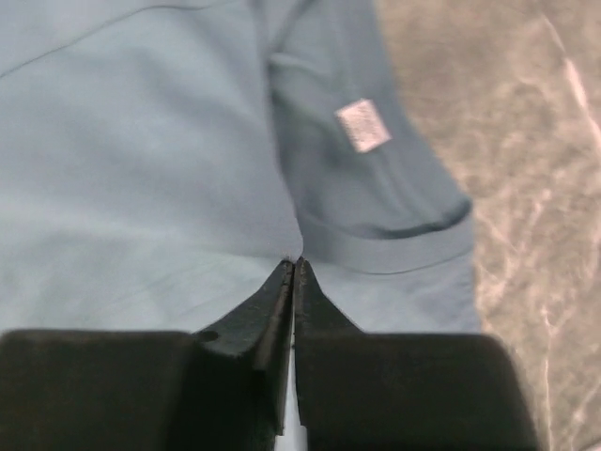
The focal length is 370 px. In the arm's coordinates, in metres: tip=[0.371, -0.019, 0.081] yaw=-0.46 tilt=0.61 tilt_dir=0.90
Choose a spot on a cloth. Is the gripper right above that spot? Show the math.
Cloth: pixel (180, 157)
Going straight down, the gripper lands at: (283, 224)
Error right in the picture: about -0.054 m
Error up in the picture: about 0.039 m
Picture right, in the arm's axes = (cos(yaw), sin(yaw)) = (cos(-0.46), sin(-0.46)) = (0.896, -0.444)
Picture up, in the arm's axes = (-sin(yaw), cos(yaw)) = (0.444, 0.896)
Move = error right * picture right + error up * picture up = -0.054 * (0.896, -0.444) + 0.039 * (0.444, 0.896) = (-0.031, 0.059) m
Target = tip + move = (0.371, -0.019) + (-0.031, 0.059) = (0.340, 0.040) m
Length of the move = sqrt((-0.031)^2 + 0.059^2) = 0.067 m
Lined up (within 0.02 m)? 0.067 >= 0.02, so no
